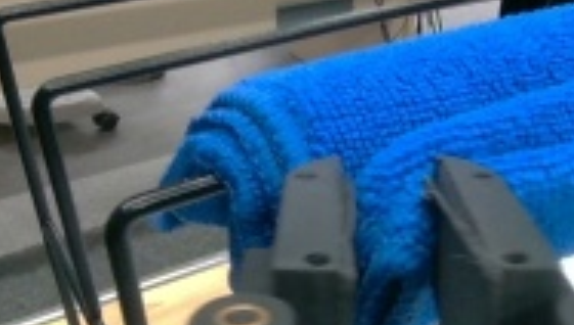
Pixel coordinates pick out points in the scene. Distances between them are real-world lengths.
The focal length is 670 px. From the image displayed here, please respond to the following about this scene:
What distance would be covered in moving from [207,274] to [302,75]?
41.0 cm

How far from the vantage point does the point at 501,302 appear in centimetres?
7.1

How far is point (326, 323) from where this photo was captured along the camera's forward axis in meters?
0.074

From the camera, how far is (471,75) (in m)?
0.116

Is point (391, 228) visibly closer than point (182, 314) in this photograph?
Yes

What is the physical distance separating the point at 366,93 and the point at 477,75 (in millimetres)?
23

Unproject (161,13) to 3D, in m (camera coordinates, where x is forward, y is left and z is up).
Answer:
(1.394, 0.258, 0.308)

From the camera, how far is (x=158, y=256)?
1.399 meters

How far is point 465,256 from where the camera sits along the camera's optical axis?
0.079 m

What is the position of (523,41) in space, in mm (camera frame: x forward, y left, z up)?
(126, -45, 23)

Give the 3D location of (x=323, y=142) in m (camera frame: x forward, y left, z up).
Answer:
(0.100, -0.006, 0.003)

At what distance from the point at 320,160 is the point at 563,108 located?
0.146 ft

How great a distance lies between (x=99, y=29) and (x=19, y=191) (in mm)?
473

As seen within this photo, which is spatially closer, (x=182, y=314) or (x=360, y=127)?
(x=360, y=127)

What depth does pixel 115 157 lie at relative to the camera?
1.687 meters

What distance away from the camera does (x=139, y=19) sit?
4.526ft

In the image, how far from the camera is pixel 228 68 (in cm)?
213.1

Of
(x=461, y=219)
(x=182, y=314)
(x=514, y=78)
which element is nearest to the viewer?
(x=461, y=219)

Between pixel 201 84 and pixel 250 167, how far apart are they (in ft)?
6.492

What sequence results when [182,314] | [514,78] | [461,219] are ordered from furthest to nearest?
[182,314] → [514,78] → [461,219]

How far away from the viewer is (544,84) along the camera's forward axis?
0.120 metres

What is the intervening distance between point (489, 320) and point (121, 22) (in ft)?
4.501
